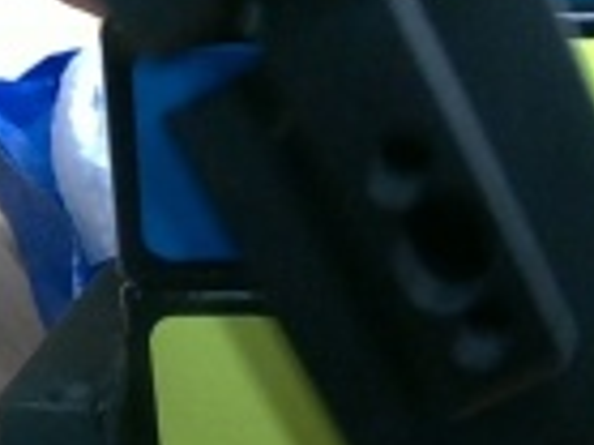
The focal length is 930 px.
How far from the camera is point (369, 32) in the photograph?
4.8cm

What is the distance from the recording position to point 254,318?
0.072 meters

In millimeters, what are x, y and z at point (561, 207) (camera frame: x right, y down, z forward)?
(15, -1, 51)

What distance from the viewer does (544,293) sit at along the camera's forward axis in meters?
0.051

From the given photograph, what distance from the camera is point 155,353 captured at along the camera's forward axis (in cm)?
7.4

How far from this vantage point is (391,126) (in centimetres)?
4.9

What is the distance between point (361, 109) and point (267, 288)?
1.2 centimetres

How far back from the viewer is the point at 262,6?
0.047 meters

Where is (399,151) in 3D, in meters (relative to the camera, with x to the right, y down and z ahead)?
(0.006, -0.004, 0.050)

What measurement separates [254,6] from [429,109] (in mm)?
10

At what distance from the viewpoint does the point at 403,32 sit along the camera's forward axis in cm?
4.8

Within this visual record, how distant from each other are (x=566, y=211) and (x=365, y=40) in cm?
1.5

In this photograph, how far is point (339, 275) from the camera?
0.175 ft

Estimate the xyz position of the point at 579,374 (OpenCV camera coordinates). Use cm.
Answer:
(1.6, 0.9, 5.2)

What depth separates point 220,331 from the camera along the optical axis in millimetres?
73
